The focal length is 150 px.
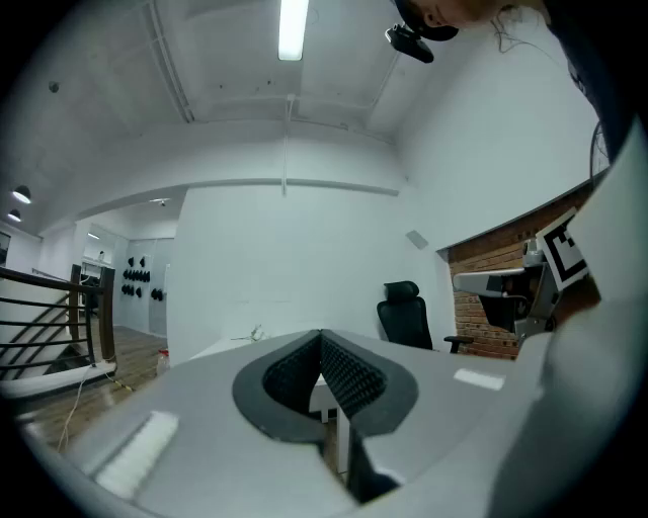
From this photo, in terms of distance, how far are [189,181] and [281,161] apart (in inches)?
39.71

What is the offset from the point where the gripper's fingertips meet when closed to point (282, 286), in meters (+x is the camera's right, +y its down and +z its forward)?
(-0.311, 0.174, 1.059)

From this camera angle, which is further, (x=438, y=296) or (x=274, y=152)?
(x=274, y=152)

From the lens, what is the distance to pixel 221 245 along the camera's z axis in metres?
1.165

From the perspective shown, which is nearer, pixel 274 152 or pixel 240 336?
pixel 240 336

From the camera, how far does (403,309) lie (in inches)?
45.20

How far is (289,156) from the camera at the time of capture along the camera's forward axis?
4.722 ft

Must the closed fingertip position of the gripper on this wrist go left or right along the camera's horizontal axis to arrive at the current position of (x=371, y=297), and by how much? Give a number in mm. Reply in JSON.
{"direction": "right", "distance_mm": 418}

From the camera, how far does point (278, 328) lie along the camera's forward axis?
108.2cm

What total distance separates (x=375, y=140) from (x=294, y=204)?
156.7cm

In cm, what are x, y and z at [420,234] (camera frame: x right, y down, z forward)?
(104.6, -25.2, 143.6)

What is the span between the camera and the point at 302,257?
49.21 inches

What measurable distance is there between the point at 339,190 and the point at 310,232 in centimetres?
57.1

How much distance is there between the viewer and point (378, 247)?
1.388 meters

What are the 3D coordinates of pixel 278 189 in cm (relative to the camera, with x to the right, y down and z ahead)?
(-41.2, -66.4, 137.8)

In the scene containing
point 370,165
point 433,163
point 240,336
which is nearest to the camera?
point 240,336

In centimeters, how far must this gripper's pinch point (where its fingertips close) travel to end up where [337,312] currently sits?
114.5

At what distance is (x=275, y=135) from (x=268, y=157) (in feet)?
1.389

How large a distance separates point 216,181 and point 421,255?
7.354ft

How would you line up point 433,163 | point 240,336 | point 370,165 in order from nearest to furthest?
point 240,336, point 433,163, point 370,165

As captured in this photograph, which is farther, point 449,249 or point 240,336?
point 449,249

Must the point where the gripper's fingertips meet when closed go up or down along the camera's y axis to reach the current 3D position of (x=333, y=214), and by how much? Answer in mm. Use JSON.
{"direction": "up", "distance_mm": 458}

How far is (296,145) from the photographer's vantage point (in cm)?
149.7

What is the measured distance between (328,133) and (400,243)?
5.319ft

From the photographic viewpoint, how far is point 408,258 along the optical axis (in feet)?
4.648

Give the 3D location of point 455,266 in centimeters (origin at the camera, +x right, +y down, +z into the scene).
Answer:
(129.0, 8.3, 119.7)

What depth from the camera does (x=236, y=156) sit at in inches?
53.55
